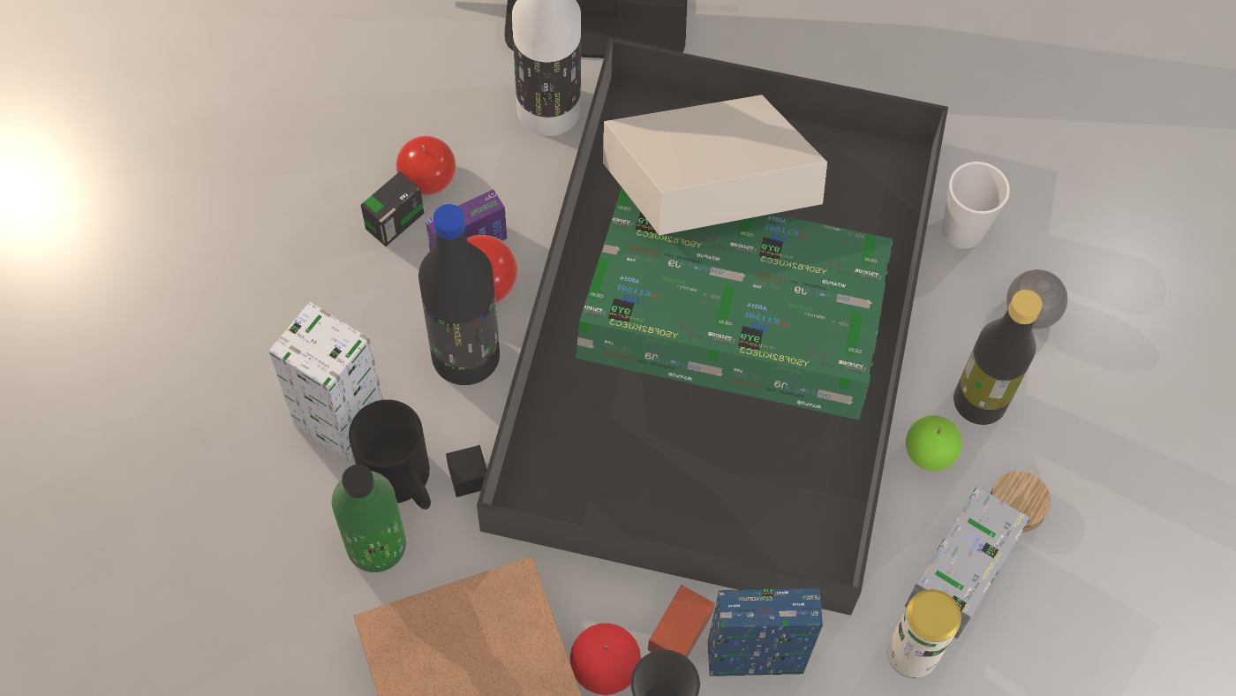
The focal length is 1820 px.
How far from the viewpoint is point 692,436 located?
198.1cm

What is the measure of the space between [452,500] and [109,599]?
1.212ft

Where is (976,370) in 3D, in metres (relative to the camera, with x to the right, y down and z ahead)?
(0.377, 0.024, 1.909)

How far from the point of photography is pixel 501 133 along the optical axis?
2.151 meters

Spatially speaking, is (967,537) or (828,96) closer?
(967,537)

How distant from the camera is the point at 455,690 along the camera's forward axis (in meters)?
1.793

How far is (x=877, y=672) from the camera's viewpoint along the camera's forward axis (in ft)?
6.141

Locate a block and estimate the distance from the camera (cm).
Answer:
[682, 623], 185.4 cm

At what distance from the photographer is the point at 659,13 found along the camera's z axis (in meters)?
2.220

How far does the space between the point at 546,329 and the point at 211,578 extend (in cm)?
45.3

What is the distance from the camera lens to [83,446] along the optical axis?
196.4 cm

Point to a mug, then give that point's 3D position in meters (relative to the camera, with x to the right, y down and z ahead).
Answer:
(390, 443), at (-0.246, 0.104, 1.969)

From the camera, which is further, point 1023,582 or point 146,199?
point 146,199

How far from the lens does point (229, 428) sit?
1.977 meters

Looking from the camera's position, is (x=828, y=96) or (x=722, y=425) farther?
(x=828, y=96)

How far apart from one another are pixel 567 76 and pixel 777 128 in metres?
0.245

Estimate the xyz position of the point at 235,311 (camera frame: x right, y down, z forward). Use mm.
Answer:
(-429, -41, 2040)

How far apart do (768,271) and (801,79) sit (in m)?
0.264

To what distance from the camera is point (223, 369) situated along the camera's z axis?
2.008 metres
